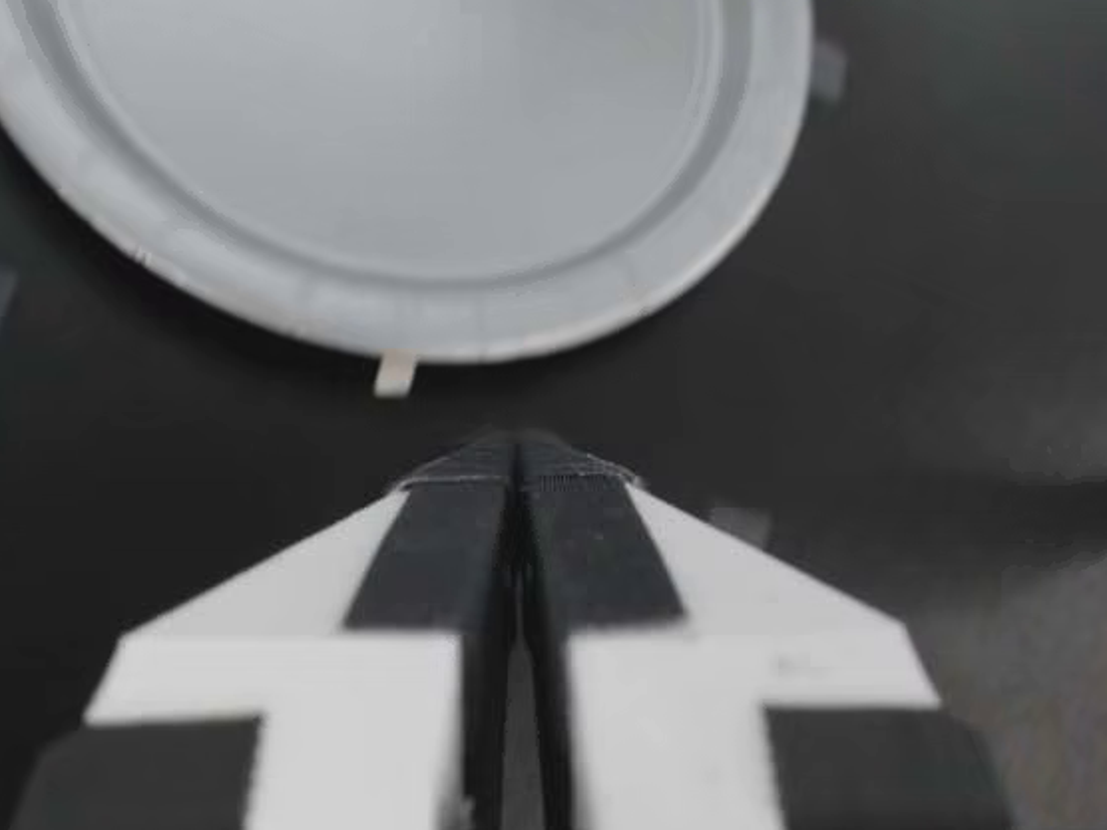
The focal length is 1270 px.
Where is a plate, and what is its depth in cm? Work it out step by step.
Location: (393, 112)
Endpoints: (32, 165), (785, 165)
Size in pixels = 785 − 32 = 753 px
Actual size ≈ 21.6 cm
Distance = focal length × actual size / size in pixels = 1270 × 21.6 / 753 = 36.4 cm
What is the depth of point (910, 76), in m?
0.437
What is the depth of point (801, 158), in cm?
41.2
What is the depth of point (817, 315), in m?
0.396
